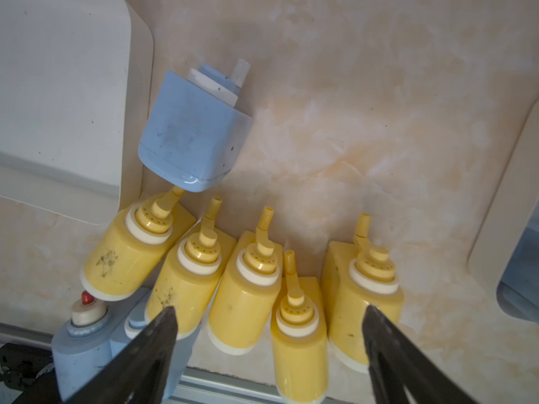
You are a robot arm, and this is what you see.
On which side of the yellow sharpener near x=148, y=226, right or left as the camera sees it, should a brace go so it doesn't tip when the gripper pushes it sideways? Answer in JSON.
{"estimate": "left"}
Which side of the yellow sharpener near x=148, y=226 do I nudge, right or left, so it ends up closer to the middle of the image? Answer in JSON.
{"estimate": "left"}
